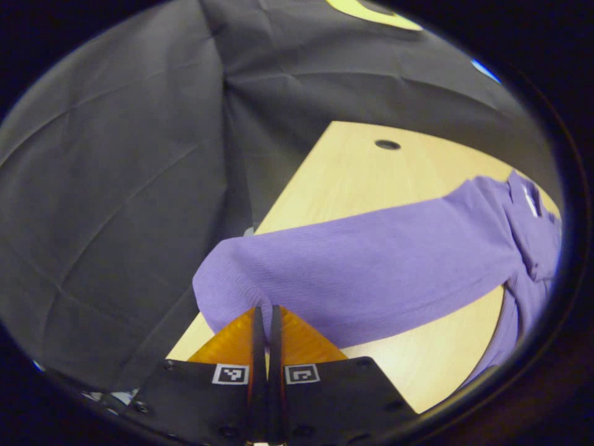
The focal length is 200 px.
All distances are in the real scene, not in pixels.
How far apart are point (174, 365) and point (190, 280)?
0.811m

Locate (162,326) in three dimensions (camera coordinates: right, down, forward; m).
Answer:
(-0.542, 0.496, 0.575)

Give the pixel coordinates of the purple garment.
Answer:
[533, 229]

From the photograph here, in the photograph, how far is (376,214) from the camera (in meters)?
0.230

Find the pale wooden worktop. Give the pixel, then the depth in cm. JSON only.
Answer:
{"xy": [354, 174], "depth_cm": 33.1}

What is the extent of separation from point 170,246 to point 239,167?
53.2 centimetres

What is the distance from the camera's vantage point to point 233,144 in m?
0.833

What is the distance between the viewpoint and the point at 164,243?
23.31 inches

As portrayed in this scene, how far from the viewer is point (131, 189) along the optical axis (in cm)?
45.3

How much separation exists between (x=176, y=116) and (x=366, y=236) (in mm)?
746

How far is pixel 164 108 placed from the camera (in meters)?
0.461

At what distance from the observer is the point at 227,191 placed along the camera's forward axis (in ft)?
2.843

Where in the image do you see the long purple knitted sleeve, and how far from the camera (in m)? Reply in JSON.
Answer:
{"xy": [360, 272], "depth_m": 0.182}

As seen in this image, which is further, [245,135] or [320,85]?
[245,135]

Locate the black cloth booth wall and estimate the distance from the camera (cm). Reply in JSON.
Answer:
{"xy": [106, 204], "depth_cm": 38.0}

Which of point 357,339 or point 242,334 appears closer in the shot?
point 242,334

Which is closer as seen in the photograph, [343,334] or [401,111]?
[343,334]

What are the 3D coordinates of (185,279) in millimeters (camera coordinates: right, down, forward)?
(-454, 270, 695)

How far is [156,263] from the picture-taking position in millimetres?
566

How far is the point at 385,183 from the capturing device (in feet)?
0.997

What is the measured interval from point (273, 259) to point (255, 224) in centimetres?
102.5
